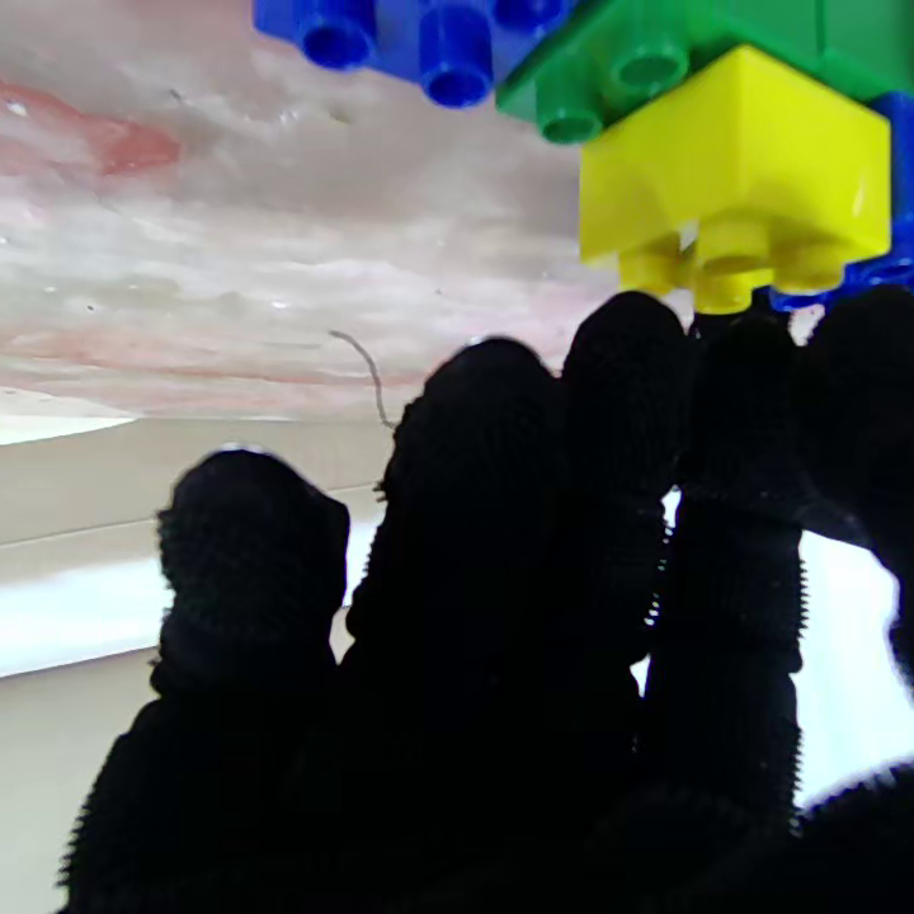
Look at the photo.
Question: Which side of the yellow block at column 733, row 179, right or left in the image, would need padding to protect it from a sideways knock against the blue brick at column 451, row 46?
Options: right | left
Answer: left

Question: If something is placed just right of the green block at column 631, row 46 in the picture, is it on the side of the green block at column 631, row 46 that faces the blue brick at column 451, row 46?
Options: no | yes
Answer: no

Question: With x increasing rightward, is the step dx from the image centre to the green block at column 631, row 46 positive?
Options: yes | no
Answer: yes

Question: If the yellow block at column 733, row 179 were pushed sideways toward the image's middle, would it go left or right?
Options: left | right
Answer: left

